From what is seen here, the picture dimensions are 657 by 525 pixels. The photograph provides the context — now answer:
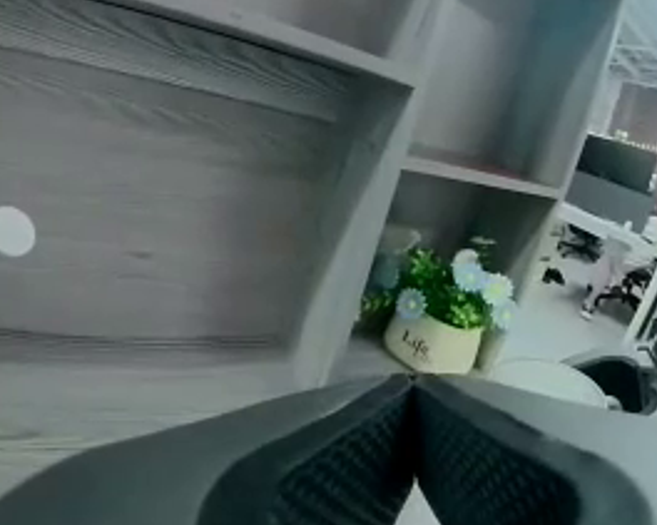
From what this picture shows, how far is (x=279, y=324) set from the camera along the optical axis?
492 mm

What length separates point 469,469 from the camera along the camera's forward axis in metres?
0.078

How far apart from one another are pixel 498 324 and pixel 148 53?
0.461 m

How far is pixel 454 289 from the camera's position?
434 millimetres

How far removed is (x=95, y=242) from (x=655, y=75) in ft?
18.860

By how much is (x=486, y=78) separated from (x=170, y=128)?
0.387m

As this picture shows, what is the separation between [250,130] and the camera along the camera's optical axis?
363 mm

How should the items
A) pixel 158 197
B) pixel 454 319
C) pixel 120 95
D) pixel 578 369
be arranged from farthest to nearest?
pixel 454 319
pixel 158 197
pixel 120 95
pixel 578 369

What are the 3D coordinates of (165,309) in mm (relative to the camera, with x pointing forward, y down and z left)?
(429, 56, 182)

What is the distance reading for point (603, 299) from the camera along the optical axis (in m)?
2.701

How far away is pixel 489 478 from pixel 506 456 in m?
0.010

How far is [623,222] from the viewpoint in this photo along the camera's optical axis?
78.32 inches

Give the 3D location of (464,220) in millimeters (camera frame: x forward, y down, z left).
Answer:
(537, -60, -203)

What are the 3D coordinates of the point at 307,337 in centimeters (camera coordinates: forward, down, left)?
(41.9, 8.1, 2.4)

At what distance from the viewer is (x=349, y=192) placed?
34.3cm

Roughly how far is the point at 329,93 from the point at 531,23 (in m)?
0.325

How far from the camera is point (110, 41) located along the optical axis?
0.887ft

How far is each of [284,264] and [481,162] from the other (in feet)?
0.913

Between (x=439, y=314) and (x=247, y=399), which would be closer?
(x=247, y=399)

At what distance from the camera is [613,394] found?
25.0cm

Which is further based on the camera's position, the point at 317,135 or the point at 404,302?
the point at 404,302

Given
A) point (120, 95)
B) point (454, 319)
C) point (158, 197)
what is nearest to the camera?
point (120, 95)

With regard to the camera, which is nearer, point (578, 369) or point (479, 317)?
point (578, 369)
